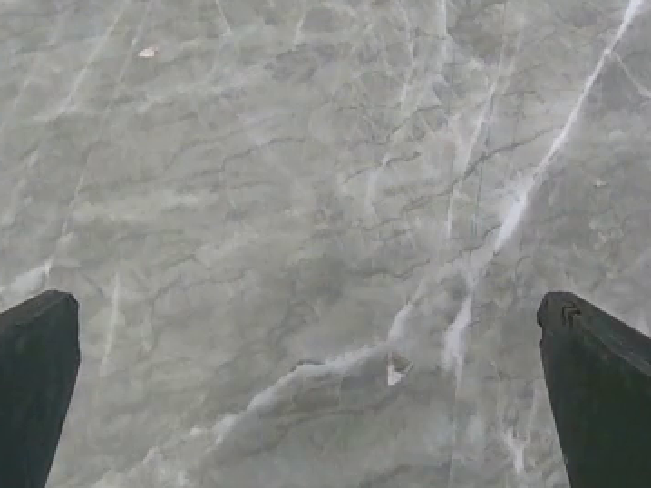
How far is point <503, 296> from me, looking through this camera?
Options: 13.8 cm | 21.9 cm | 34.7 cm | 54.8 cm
21.9 cm
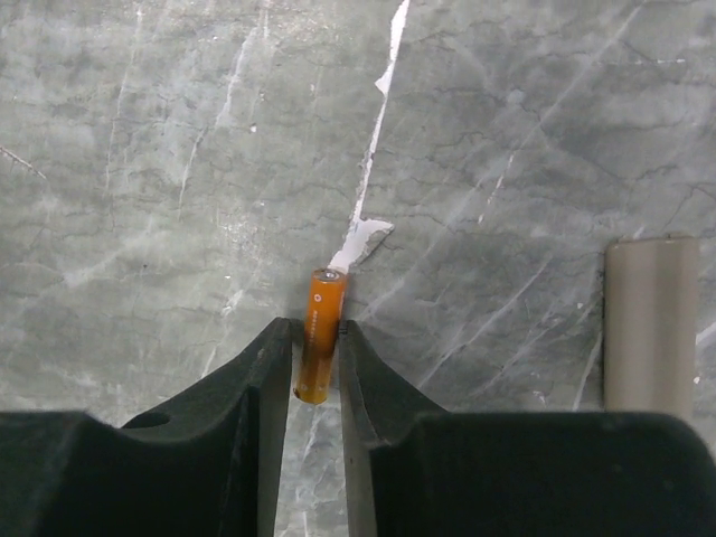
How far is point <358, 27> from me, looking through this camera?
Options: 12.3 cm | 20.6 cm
12.3 cm
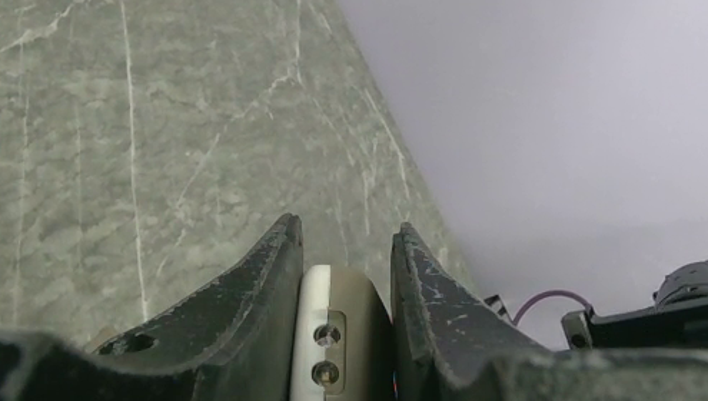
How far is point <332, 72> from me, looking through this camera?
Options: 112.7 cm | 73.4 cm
73.4 cm
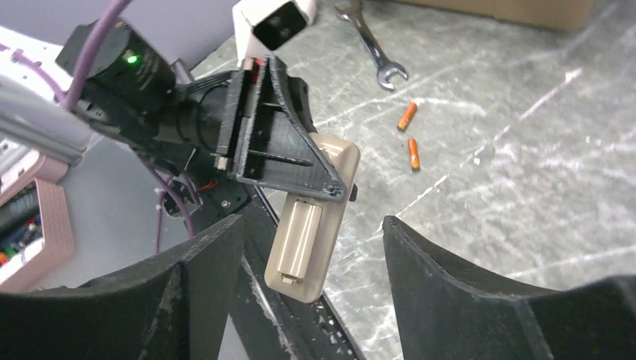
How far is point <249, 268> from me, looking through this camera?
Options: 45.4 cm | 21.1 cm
45.4 cm
